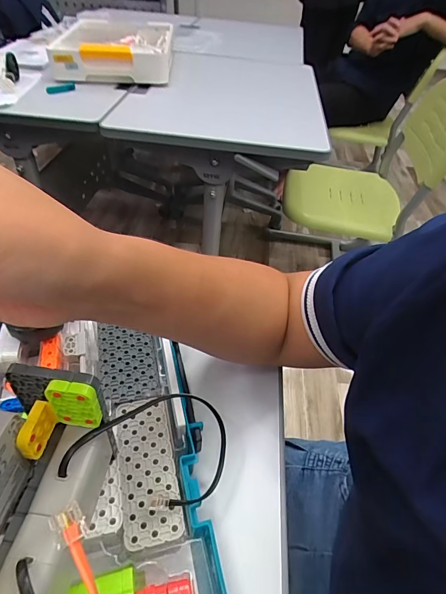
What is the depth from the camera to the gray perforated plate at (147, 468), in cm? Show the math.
Opposite edges: (140, 413), (155, 546)
Actual size across the view: about 9.6 cm
Size in pixels = sqrt((155 - 140)^2 + (546 - 413)^2) = 134 px
Focal length: about 370 px
Distance from the camera = focal length * actual size / size in pixels = 370 * 9.6 / 134 = 26.5 cm
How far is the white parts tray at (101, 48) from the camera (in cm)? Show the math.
Opposite edges: (46, 49), (172, 55)
Actual size across the view: about 35.6 cm
Size in pixels = sqrt((172 - 46)^2 + (55 - 49)^2) = 126 px
Distance from the camera = focal length * actual size / size in pixels = 370 * 35.6 / 126 = 104.5 cm
